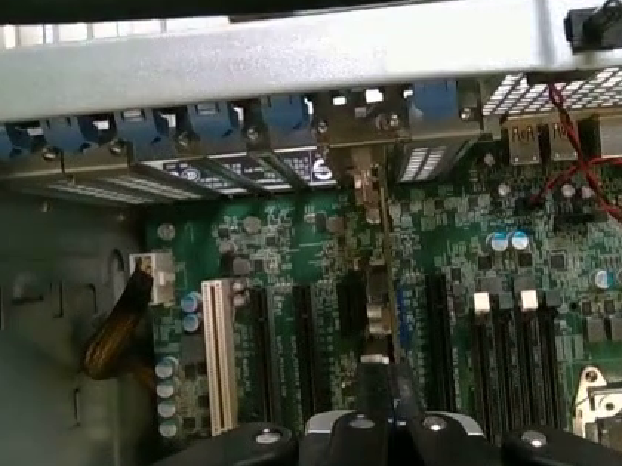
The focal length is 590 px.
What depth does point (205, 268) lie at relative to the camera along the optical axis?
0.927ft

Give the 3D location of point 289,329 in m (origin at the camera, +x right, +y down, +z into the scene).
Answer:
(-0.010, 0.045, 0.276)

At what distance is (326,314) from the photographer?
0.28 meters

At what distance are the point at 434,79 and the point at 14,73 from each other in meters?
0.09

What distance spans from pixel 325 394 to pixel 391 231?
0.08 m

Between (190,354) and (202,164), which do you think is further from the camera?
(190,354)

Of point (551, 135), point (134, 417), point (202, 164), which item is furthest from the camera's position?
point (134, 417)

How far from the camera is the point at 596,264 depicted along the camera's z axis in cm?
26.2

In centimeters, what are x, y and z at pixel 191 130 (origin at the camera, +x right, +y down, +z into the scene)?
(-3.4, -2.9, 16.8)

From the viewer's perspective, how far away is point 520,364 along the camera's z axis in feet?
0.86

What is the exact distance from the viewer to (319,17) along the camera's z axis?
4.91 inches

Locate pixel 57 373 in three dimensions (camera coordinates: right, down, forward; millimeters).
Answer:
(-92, 51, 216)

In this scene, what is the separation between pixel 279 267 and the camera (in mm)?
279

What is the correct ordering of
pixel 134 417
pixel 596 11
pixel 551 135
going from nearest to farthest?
pixel 596 11
pixel 551 135
pixel 134 417

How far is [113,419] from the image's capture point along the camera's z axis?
254 millimetres

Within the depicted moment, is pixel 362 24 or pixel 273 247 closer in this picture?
pixel 362 24

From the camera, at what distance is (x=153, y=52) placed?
128 mm

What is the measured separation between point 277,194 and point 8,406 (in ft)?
0.47

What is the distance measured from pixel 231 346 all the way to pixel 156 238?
0.06 meters

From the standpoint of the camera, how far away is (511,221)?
10.51 inches

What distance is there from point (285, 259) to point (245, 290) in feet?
0.08

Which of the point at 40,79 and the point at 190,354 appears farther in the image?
the point at 190,354

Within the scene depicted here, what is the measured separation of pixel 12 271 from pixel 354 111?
12.2 centimetres
